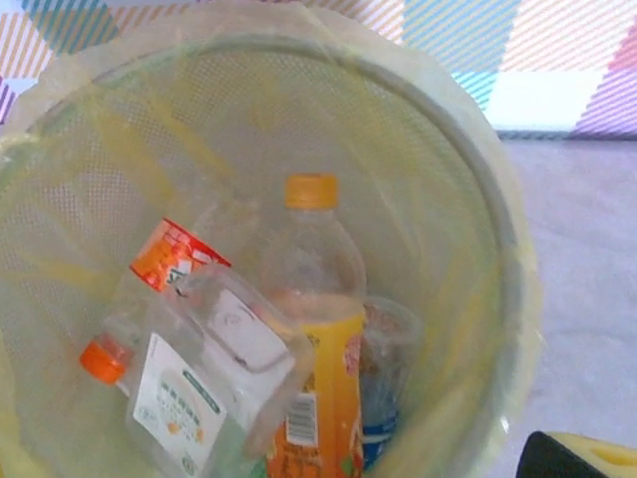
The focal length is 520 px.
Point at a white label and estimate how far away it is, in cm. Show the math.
Pixel: (237, 326)
Opposite edges: (216, 305), (273, 362)
Span in the image = √((273 - 216)² + (362 - 305)²) = 81 px
Actual span ≈ 4.2 cm
Depth = focal length · actual span / span in the image = 520 · 4.2 / 81 = 27.0 cm
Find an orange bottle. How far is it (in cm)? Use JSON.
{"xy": [314, 270], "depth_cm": 30.3}
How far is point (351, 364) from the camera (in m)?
0.308
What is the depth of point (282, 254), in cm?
32.0
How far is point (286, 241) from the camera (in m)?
0.319
